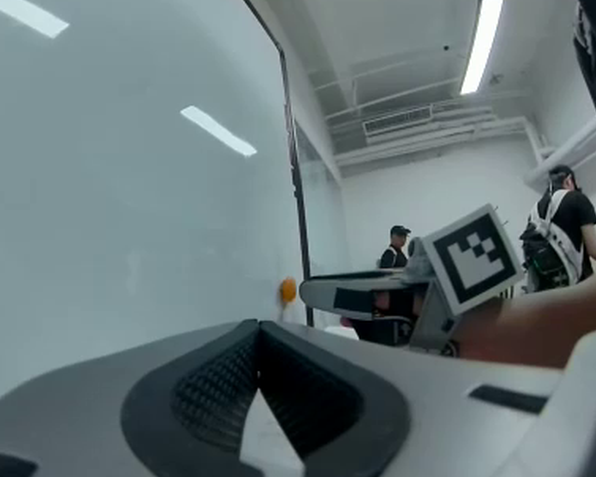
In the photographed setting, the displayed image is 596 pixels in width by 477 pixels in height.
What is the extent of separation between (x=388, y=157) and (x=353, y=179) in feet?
2.340

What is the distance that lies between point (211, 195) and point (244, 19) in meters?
0.325

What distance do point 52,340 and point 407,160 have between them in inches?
171.45

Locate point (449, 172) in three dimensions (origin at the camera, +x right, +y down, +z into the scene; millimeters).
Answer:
(2480, -983, 3524)

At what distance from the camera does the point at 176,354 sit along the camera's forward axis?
0.072 metres

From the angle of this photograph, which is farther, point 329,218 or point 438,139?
point 438,139

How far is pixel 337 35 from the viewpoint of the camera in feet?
6.460

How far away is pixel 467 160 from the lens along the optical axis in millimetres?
3471

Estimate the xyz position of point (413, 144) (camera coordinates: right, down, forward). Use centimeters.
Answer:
(177.6, -136.2, 331.6)

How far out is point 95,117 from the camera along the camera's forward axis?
3.57 inches

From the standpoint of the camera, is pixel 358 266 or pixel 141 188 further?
pixel 358 266

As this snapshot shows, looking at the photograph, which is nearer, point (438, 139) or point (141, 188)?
point (141, 188)

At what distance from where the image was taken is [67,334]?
7.6 centimetres

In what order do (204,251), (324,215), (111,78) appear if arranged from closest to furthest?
(111,78) < (204,251) < (324,215)

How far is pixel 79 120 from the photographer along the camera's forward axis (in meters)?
0.083

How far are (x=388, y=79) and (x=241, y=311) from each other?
357.9 cm

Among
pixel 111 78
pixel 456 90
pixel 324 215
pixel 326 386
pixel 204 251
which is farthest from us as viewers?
pixel 456 90

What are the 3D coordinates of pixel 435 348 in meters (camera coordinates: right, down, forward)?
(0.111, 0.089, 0.178)

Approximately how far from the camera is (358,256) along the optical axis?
3.630m

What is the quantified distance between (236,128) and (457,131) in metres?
3.965

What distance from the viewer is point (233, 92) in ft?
0.755

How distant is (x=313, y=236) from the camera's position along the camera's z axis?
1.848 meters

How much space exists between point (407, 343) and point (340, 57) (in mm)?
2985
